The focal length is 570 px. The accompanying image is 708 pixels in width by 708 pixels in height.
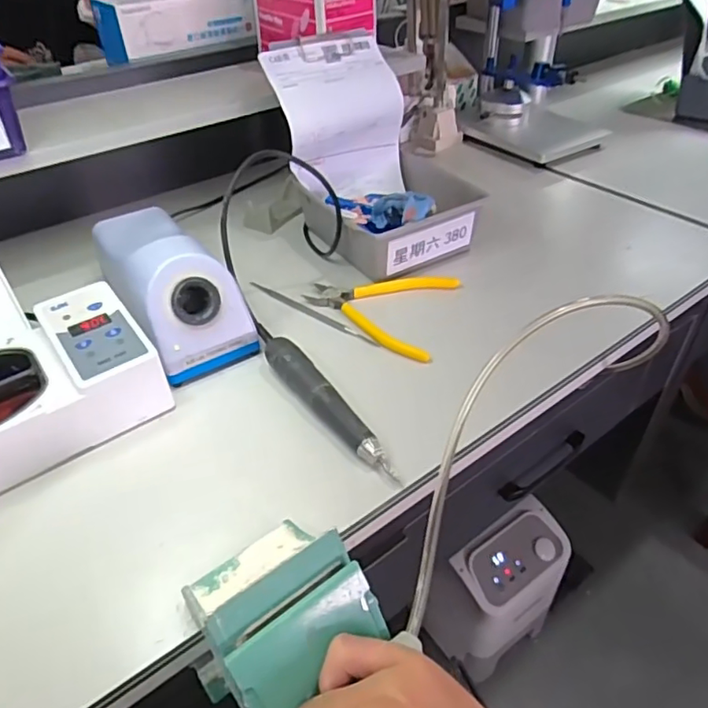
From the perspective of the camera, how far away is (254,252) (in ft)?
2.08

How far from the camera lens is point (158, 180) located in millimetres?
795

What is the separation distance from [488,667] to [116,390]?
3.158 feet

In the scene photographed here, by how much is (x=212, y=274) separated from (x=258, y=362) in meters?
0.09

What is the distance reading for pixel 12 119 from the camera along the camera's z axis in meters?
0.49

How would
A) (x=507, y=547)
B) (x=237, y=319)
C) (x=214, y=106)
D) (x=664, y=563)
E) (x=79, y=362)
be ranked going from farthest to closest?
(x=664, y=563), (x=507, y=547), (x=214, y=106), (x=237, y=319), (x=79, y=362)

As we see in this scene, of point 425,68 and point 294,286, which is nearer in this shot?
point 294,286

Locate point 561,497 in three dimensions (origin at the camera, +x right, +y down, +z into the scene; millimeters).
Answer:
(471, 327, 1287)

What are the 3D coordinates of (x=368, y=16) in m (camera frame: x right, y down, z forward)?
(0.017, -0.398, 0.668)

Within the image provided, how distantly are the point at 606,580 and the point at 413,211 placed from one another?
1081 millimetres

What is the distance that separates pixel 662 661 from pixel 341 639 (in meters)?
1.30

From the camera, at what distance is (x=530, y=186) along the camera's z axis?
2.635ft

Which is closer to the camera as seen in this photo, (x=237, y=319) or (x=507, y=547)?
(x=237, y=319)

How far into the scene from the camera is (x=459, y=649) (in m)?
1.06

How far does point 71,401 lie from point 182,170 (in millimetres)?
509

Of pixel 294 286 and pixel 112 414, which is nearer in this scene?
pixel 112 414

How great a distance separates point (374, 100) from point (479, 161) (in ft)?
0.87

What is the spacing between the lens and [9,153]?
509 mm

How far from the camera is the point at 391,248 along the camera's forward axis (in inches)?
22.07

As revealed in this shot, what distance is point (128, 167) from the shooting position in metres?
0.76

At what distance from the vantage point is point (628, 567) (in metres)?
1.28

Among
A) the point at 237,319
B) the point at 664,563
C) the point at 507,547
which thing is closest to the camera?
the point at 237,319

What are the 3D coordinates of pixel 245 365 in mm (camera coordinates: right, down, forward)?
(-96, 10, 500)
